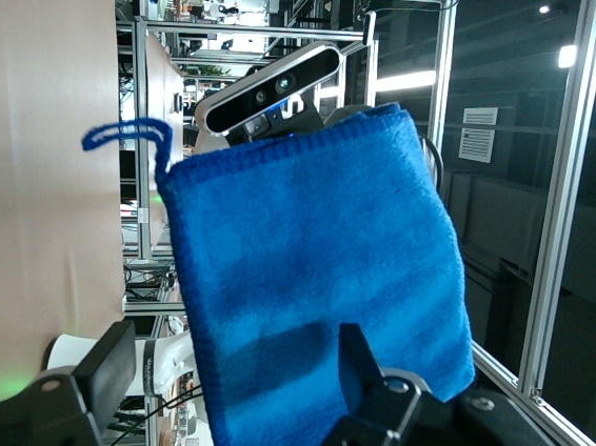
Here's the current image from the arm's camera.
[request] How far vertically does the towel at pixel [309, 235] sit from the gripper's forward line, in the gripper's own frame (cm)? No need to be exact. Reply in plain English.
[reply] 5cm up in the tool frame.
[request] Does the towel at pixel [309, 235] lie left or right of the jaws? Reply in plain English.
[reply] Right!
[request] What's the depth of the towel at pixel [309, 235] in this frame (cm)? No need to be exact. Reply in plain English.
[reply] It's 16cm away.
